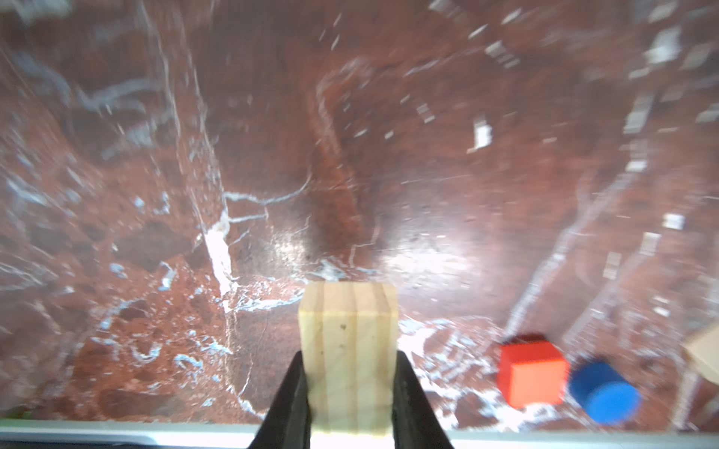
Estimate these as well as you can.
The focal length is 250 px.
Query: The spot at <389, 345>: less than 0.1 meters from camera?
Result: yes
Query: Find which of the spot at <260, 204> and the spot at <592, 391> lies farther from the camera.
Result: the spot at <592, 391>
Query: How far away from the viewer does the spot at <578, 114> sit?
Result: 0.118 meters
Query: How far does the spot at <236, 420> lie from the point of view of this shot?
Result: 0.165 meters
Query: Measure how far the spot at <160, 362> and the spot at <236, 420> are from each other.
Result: 0.060 meters
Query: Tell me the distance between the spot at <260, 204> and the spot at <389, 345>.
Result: 0.088 meters
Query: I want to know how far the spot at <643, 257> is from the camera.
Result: 0.142 meters
